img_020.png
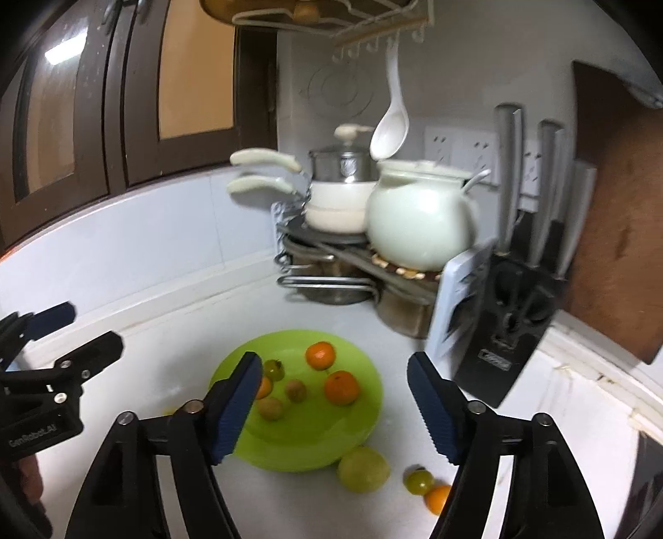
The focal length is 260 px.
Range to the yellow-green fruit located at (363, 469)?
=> 172 mm
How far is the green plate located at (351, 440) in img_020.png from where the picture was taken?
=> 223 mm
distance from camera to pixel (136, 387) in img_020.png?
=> 275 mm
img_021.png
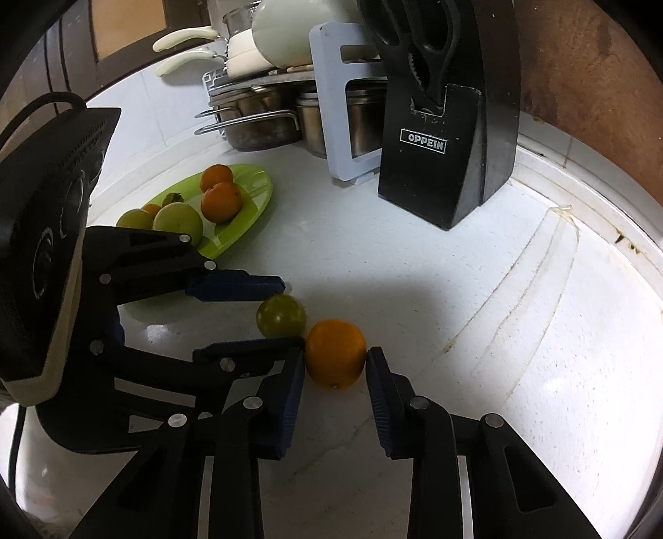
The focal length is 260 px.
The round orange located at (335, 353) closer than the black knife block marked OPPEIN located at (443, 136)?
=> yes
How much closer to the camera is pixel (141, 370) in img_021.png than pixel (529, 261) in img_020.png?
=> 105 mm
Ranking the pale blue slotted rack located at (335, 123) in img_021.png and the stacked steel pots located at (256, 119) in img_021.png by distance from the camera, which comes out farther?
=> the stacked steel pots
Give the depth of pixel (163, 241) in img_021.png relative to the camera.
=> 129 mm
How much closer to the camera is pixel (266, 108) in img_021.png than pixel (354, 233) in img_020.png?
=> 89 mm
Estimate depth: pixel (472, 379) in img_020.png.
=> 270 mm
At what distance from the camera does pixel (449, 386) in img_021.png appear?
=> 116 mm
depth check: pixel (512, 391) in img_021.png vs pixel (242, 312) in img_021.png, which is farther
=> pixel (242, 312) in img_021.png
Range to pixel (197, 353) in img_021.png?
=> 99 mm
